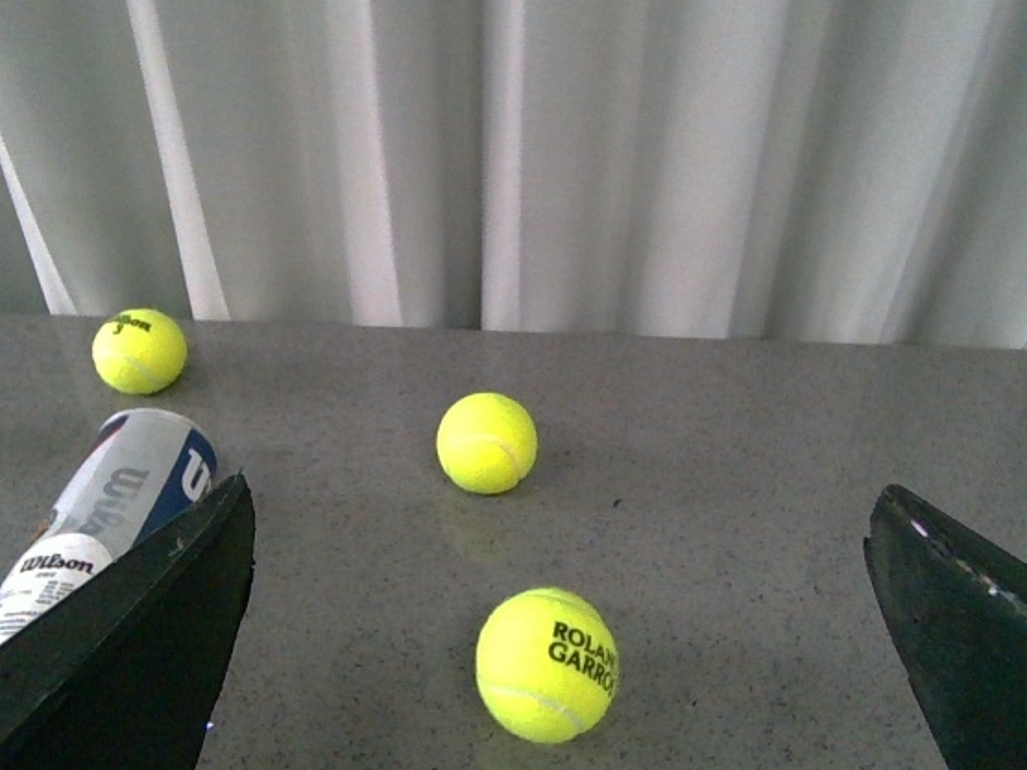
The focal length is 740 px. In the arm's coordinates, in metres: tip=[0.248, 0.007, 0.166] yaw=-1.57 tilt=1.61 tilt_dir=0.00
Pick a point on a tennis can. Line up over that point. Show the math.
Tennis can: pixel (100, 512)
Spot straight below the gripper: below the picture
Error right in the picture ≈ -0.220 m
Error up in the picture ≈ 0.221 m
Picture right, in the arm's axes = (cos(yaw), sin(yaw)) = (cos(-1.57), sin(-1.57)) = (0.001, -1.000)
Picture up, in the arm's axes = (-sin(yaw), cos(yaw)) = (1.000, 0.001)
Move = error right × picture right + error up × picture up = -0.220 × (0.001, -1.000) + 0.221 × (1.000, 0.001) = (0.221, 0.220) m
Goal = tip + move = (0.248, 0.007) + (0.221, 0.220) = (0.469, 0.227) m
Length of the move = √(0.221² + 0.220²) = 0.312 m
Lined up before moving (within 0.02 m)? 0.312 ≥ 0.02, so no
